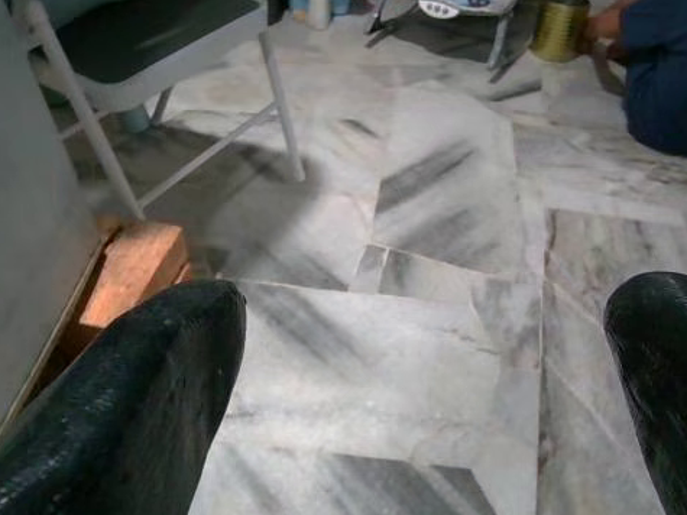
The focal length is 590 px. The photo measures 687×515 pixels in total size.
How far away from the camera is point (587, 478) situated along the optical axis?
86.0cm

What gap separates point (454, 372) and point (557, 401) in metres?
0.174

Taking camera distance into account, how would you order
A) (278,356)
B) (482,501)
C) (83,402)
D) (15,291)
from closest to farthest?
(83,402) → (15,291) → (482,501) → (278,356)

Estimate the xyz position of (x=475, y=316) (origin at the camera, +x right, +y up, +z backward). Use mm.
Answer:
(243, -108, -1067)

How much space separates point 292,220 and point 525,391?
1.879 ft

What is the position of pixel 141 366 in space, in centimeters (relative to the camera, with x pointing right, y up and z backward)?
(-2.3, -1.3, -6.9)

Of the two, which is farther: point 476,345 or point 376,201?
point 376,201

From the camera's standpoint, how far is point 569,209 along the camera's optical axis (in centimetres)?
129.9

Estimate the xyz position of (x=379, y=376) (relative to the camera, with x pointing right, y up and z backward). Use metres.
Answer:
(0.060, -0.198, -0.968)

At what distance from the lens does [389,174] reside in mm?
1352

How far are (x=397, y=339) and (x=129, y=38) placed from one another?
2.113ft

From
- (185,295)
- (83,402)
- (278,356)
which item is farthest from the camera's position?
(278,356)

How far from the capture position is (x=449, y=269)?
114.8cm

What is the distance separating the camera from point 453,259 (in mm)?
1168

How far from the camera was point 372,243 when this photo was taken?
3.908ft

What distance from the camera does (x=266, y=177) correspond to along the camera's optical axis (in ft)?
4.355

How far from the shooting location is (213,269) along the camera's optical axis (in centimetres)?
112.2

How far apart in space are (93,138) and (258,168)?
512mm

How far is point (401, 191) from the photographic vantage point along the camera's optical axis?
131.2 cm

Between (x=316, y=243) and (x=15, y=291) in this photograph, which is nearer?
(x=15, y=291)

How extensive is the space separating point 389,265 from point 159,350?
1.081 metres

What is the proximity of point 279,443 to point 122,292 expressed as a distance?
0.318 metres

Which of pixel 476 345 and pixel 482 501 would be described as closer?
pixel 482 501
